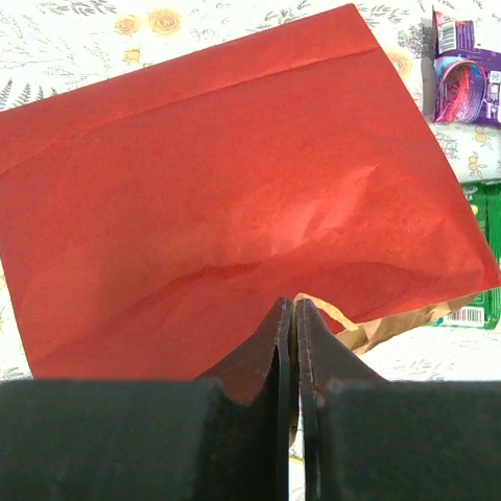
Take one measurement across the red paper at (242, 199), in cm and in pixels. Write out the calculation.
Real size: about 30.0 cm
Edge pixels: (5, 271), (435, 142)
Apparent size = sqrt((435 - 5)^2 + (271 - 142)^2) = 449 px
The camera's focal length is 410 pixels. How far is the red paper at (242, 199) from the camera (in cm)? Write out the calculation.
Distance = focal length * real size / apparent size = 410 * 30.0 / 449 = 27.4 cm
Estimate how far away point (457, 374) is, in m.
0.397
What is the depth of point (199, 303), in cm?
23.8
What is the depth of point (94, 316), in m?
0.244
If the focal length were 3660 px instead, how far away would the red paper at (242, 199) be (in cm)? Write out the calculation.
Distance = focal length * real size / apparent size = 3660 * 30.0 / 449 = 244.5 cm
